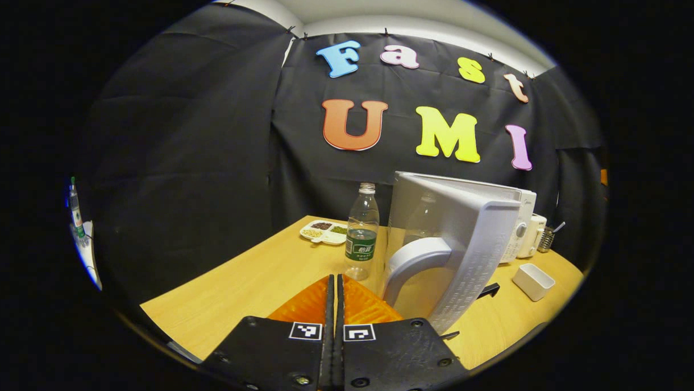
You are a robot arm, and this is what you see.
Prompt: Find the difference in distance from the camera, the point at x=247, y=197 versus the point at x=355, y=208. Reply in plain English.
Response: About 15.1 inches further away.

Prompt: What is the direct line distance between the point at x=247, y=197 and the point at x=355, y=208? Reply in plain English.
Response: 23.5 inches or so.

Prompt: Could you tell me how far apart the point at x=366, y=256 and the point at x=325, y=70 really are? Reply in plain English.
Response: I get 40.6 inches.

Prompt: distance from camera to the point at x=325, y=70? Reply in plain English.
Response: Maybe 30.6 inches.

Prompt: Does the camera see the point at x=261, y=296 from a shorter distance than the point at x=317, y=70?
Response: Yes.

